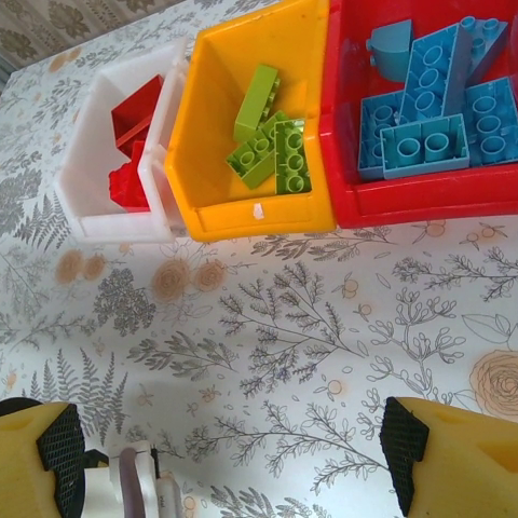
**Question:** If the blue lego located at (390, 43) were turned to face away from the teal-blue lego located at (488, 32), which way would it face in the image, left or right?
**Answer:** left

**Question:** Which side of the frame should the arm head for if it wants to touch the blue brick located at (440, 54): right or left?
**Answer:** right

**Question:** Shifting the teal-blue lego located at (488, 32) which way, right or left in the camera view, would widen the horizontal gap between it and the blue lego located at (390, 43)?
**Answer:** right

